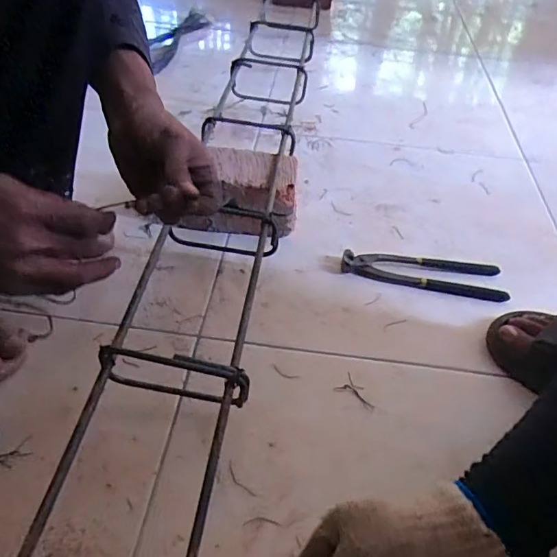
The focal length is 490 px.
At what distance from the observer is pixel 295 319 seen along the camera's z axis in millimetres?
612

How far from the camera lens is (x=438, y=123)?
3.548 feet

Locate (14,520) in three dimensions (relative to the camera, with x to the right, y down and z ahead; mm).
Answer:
(-229, 210, 422)

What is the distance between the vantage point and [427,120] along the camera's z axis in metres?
1.079

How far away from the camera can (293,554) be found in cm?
41.7

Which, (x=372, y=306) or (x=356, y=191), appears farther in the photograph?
(x=356, y=191)

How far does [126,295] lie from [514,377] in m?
0.473

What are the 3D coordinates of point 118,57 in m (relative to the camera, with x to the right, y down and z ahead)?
(-0.151, -0.208, 0.458)

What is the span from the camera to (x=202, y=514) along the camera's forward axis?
362 millimetres

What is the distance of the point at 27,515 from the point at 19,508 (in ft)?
0.033

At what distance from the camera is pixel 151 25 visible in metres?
1.295

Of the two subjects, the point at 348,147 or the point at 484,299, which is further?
the point at 348,147

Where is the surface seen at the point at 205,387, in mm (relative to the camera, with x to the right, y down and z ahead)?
(-75, 112, 499)

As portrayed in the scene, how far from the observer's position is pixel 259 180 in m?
0.667

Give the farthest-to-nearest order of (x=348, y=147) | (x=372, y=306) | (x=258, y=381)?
(x=348, y=147) > (x=372, y=306) > (x=258, y=381)

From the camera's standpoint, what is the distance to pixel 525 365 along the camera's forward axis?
1.828ft

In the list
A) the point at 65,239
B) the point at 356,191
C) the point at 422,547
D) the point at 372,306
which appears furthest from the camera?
the point at 356,191

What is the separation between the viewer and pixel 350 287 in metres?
0.655

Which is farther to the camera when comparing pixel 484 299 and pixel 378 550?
pixel 484 299

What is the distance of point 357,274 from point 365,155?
345mm

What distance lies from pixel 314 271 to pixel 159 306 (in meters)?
0.214

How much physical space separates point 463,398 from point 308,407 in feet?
0.573

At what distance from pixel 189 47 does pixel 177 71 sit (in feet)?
0.525
